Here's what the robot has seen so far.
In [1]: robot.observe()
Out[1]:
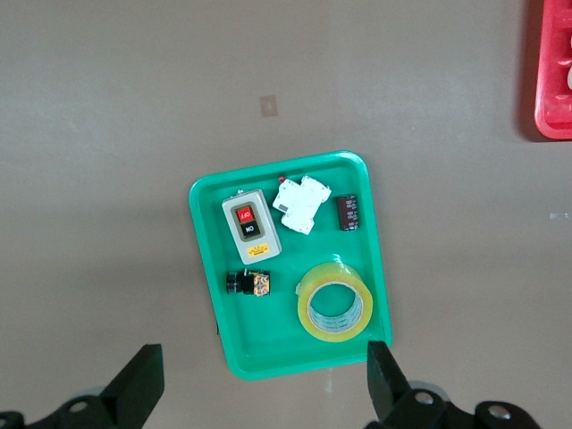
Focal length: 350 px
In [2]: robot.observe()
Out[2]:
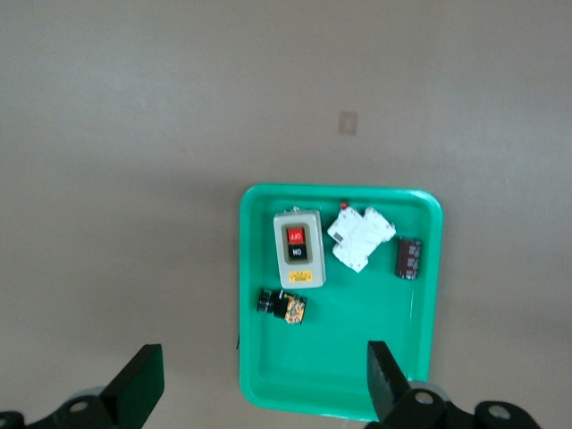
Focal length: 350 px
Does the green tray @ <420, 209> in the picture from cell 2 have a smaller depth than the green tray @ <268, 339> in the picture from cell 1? Yep
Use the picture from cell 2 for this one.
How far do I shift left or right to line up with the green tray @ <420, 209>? Right: 17.9 cm
